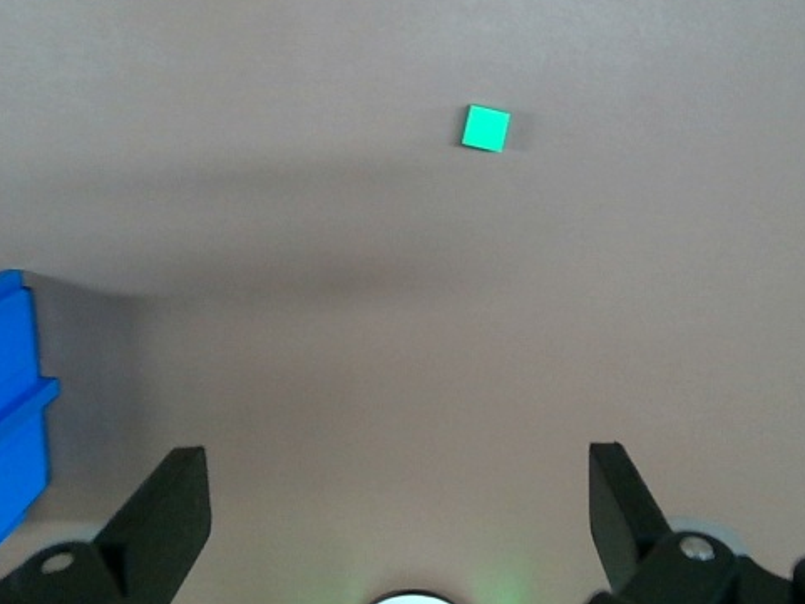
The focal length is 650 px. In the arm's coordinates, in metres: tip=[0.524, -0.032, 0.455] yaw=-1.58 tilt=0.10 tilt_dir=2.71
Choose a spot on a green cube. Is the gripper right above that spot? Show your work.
Green cube: pixel (484, 124)
Going straight down, the gripper lands at: (446, 181)
Gap right in the image ≈ 0.035 m
Gap up in the image ≈ 0.055 m
Image right, in the arm's axes = (cos(yaw), sin(yaw)) = (cos(-1.58), sin(-1.58)) = (-0.009, -1.000)
Image up, in the arm's axes = (-sin(yaw), cos(yaw)) = (1.000, -0.009)
Move = gap right × image right + gap up × image up = 0.035 × (-0.009, -1.000) + 0.055 × (1.000, -0.009) = (0.055, -0.035) m
Target = tip + move = (0.524, -0.032) + (0.055, -0.035) = (0.579, -0.067) m
Length of the move = √(0.055² + (-0.035)²) = 0.065 m
Lined up (within 0.02 m)? 0.065 ≥ 0.02, so no
